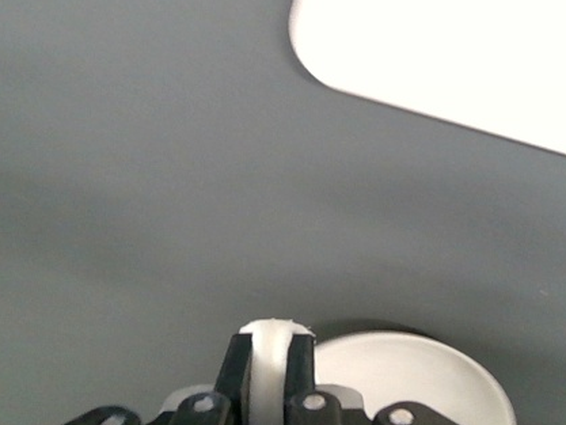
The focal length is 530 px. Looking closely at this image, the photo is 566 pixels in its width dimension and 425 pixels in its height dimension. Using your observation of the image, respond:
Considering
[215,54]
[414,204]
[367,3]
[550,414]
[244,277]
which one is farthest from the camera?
[550,414]

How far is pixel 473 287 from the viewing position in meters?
0.374

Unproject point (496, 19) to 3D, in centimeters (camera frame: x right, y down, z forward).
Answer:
(12.9, -11.7, 30.7)

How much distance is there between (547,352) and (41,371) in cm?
38.8

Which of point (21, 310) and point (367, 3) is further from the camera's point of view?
point (21, 310)

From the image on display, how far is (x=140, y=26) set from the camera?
1.070 feet

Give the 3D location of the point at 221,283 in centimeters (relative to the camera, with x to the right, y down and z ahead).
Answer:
(-4.4, 5.0, 38.5)

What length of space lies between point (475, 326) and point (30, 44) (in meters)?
0.361

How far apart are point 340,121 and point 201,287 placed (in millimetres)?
156

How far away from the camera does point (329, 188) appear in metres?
0.355

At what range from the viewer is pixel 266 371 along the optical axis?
0.469ft

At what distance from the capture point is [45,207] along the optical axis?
373 mm

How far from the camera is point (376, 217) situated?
36.0 centimetres

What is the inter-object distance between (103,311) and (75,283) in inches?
1.16

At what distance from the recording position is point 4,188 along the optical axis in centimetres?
37.0

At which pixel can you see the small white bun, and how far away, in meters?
(273, 340), 0.151 meters

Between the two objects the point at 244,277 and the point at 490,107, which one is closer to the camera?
the point at 490,107

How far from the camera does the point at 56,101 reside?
34.6 centimetres
